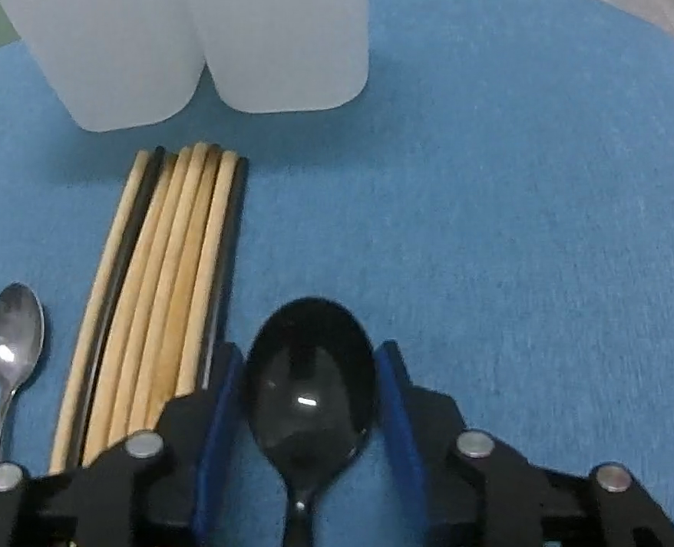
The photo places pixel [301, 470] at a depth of one hundred seven millimetres.
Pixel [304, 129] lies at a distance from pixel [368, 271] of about sixty-eight millimetres.
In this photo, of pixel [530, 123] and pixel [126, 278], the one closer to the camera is pixel [126, 278].
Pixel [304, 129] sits one hundred seventy-seven millimetres from the camera.
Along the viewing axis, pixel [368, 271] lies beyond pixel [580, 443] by thirty-two millimetres.
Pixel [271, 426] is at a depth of one hundred ten millimetres.
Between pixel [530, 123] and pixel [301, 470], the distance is one hundred fifty-two millimetres.
